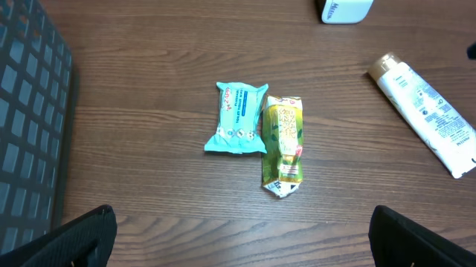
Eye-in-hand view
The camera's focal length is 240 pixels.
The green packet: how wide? 5.1cm.
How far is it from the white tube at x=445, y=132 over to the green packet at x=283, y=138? 25.4cm.
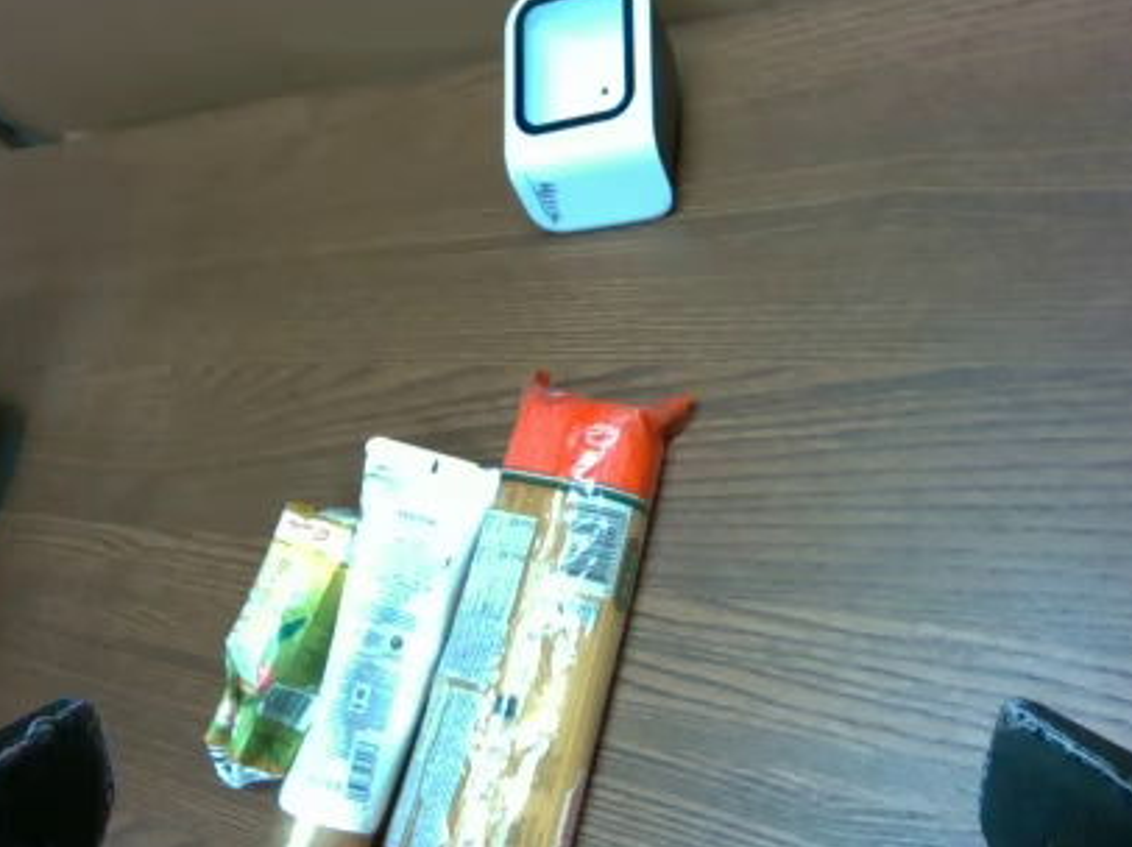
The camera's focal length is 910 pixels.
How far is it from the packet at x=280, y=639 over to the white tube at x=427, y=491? 10.3cm.
